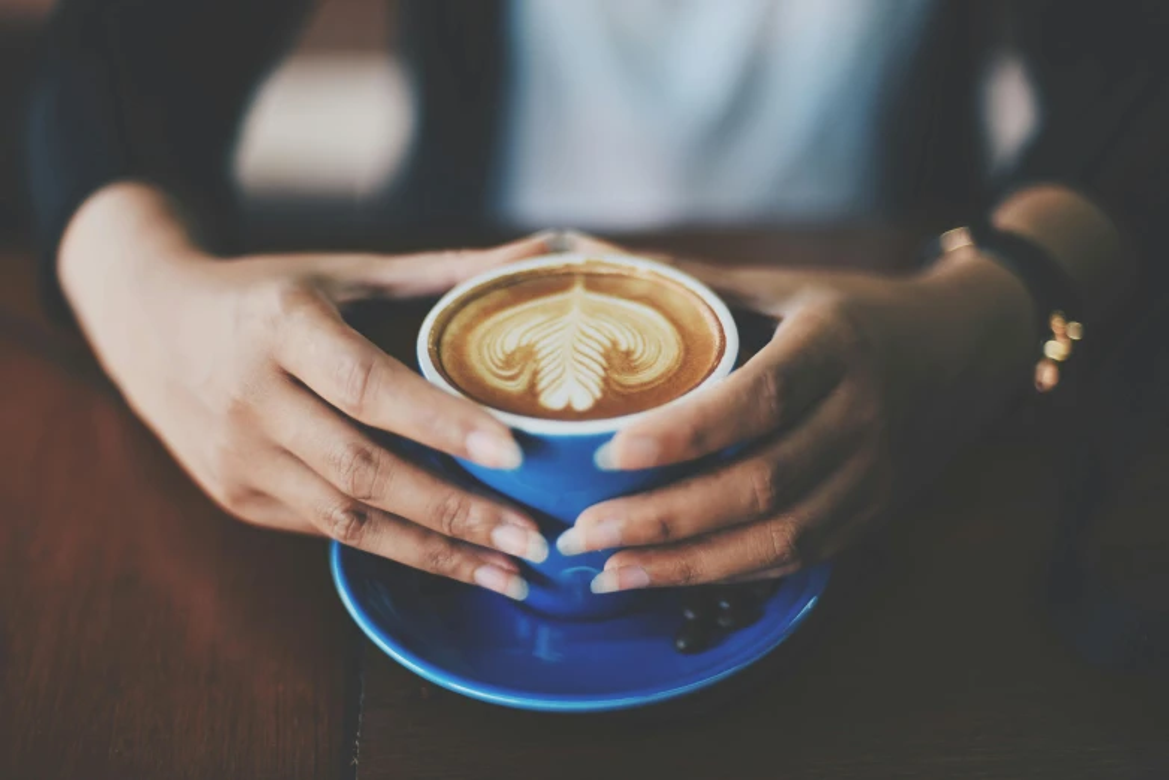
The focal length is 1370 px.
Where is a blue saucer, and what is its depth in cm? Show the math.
Position in the image: (550, 646)
Edges: (358, 623), (770, 650)
Size in the image = sqrt((770 - 358)^2 + (650 - 623)^2) = 413 px
True size: about 12.0 cm
Distance from the camera = focal length * true size / size in the image = 1370 * 12.0 / 413 = 39.8 cm
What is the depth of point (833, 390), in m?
0.42
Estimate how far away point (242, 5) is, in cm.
60.8
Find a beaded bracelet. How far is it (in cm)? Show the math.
Position in the image: (1038, 286)
Edges: (979, 223), (1072, 350)
Size in the image = sqrt((1072 - 979)^2 + (350 - 223)^2) = 157 px
True size: about 5.8 cm
Distance from the camera = focal length * true size / size in the image = 1370 * 5.8 / 157 = 50.6 cm
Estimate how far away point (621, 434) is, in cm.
36.3
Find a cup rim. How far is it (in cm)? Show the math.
Position in the image: (579, 423)
Edges: (417, 354), (737, 330)
Size in the image = sqrt((737 - 417)^2 + (354 - 330)^2) = 321 px
True size: about 9.2 cm
Distance from the camera = focal length * true size / size in the image = 1370 * 9.2 / 321 = 39.3 cm
